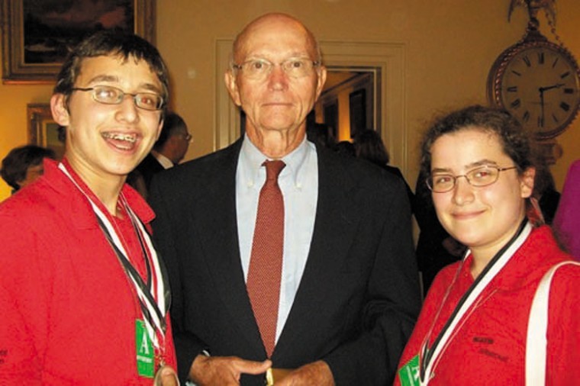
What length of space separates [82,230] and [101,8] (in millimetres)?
4405

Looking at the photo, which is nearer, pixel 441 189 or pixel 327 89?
pixel 441 189

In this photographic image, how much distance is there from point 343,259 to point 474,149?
49 centimetres

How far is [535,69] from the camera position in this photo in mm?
5738

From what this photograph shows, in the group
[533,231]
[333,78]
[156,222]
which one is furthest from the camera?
[333,78]

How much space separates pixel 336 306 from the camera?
1769 mm

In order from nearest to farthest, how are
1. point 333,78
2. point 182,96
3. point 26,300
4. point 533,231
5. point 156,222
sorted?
point 26,300, point 533,231, point 156,222, point 182,96, point 333,78

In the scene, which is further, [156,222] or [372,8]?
[372,8]

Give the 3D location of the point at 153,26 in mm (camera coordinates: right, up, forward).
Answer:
(-1164, 1425, 5297)

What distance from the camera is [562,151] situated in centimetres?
591

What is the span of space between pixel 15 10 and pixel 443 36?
3.77m

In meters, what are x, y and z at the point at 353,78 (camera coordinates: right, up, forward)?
(0.92, 1.66, 8.95)

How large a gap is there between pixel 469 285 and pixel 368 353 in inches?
13.5

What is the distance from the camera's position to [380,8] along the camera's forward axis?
5.64 metres

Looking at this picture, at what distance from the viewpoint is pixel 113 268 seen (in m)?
1.42

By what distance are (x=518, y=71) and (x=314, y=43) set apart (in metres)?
4.31

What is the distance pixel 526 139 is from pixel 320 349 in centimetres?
80

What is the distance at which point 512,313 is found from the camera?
141 centimetres

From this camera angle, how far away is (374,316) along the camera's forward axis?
1.83 metres

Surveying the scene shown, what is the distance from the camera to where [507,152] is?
5.28 ft

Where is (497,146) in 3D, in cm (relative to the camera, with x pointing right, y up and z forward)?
(54, 12, 160)

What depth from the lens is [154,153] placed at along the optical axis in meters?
4.48

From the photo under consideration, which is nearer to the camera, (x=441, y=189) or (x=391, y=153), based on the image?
(x=441, y=189)
